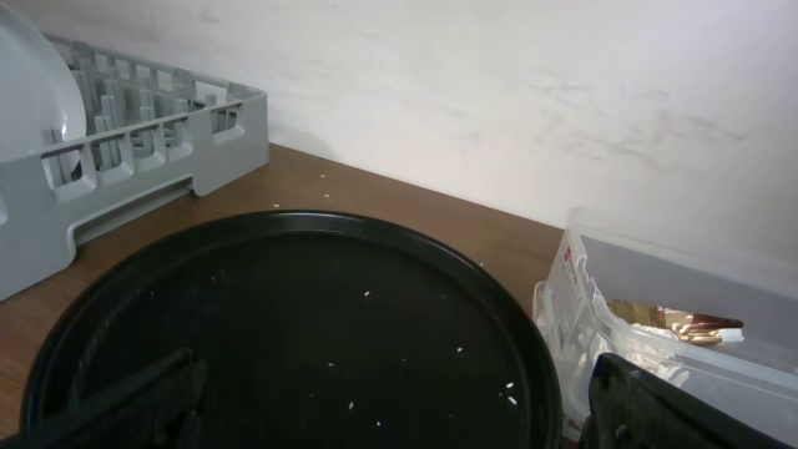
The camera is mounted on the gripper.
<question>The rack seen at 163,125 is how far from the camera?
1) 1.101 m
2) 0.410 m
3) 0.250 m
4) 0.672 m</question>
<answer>2) 0.410 m</answer>
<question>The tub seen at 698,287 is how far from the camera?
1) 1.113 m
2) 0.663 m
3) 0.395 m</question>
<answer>3) 0.395 m</answer>
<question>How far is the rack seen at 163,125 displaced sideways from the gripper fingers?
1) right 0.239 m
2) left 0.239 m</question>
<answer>2) left 0.239 m</answer>
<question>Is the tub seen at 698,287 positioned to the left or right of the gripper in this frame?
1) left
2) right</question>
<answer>2) right</answer>
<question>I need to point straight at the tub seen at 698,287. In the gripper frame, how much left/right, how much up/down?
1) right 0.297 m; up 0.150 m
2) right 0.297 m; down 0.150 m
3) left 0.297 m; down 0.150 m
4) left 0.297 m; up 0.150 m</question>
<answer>2) right 0.297 m; down 0.150 m</answer>
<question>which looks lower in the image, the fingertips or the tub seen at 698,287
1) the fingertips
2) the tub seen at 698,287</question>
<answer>1) the fingertips</answer>
